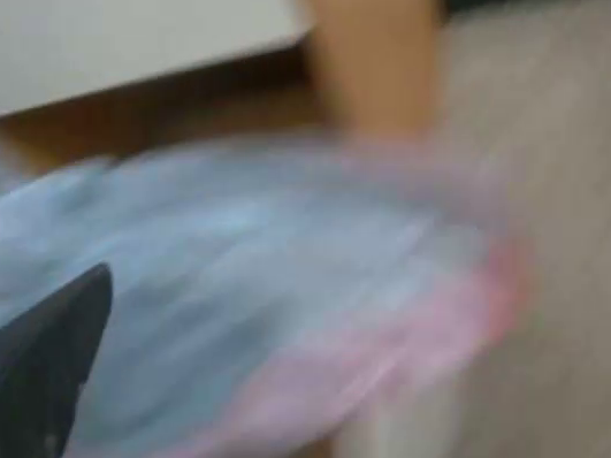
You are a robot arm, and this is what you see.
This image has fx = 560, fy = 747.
**Give me the direct distance from pixel column 575, row 68 to pixel column 531, row 430.
[A] 0.335 metres
[B] 0.186 metres
[C] 0.606 metres**
[A]

**How far does pixel column 502, row 185 sit from pixel column 198, row 97?
[A] 0.279 metres
[B] 0.692 metres
[C] 0.440 metres**
[C]

**Taking pixel column 602, row 366 as the closer one, how much farther is pixel column 587, row 181?
[A] 0.116 metres
[B] 0.080 metres
[C] 0.056 metres**
[B]

**Farther one, pixel column 198, row 97 or pixel column 575, row 68?
[A] pixel column 575, row 68
[B] pixel column 198, row 97**
[B]

**Estimate how far from the lens pixel column 105, row 1 is.
[A] 0.932 metres
[B] 0.435 metres**
[B]

**What's the camera depth reading for pixel column 531, row 430?
[A] 0.506 metres
[B] 0.235 metres**
[A]

